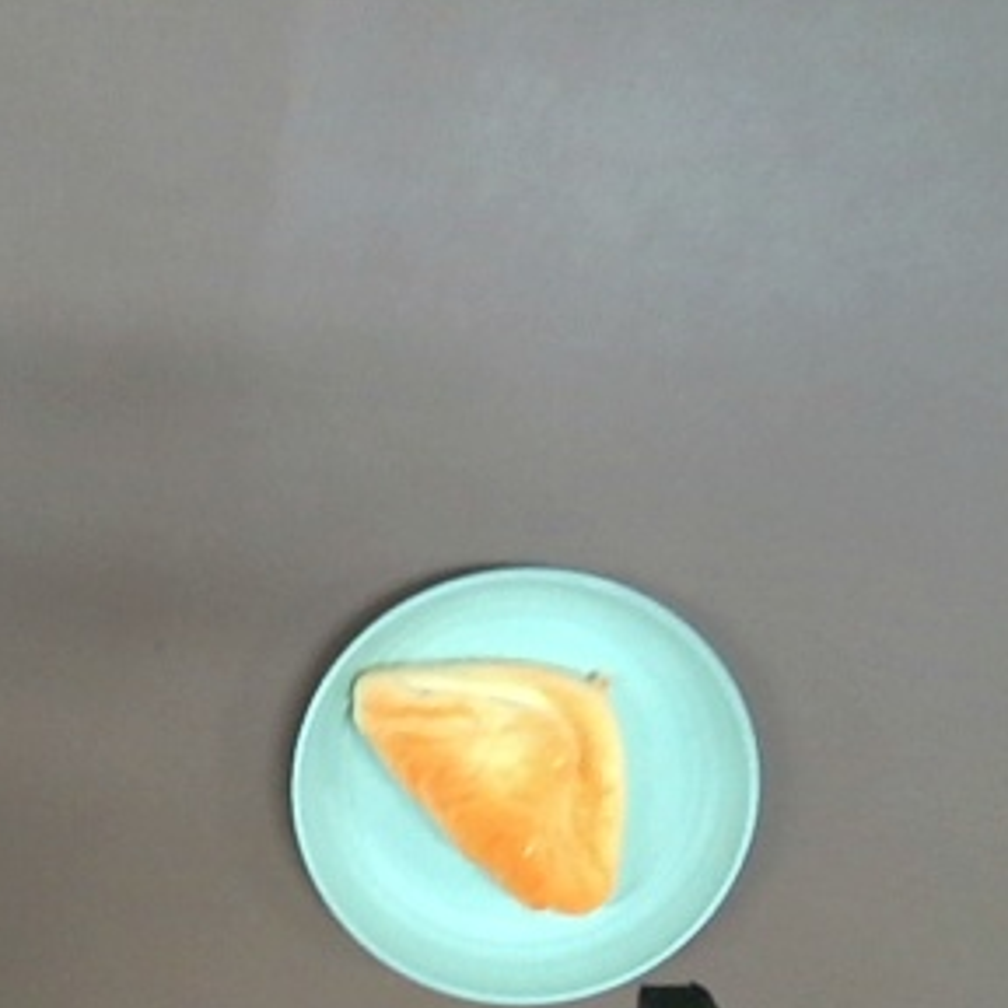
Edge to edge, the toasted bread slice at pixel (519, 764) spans 94 millimeters.
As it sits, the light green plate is 17 millimeters tall.
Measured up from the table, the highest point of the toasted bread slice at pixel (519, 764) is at 40 millimeters.
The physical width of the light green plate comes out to 201 millimeters.
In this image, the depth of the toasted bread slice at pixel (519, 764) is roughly 559 millimeters.
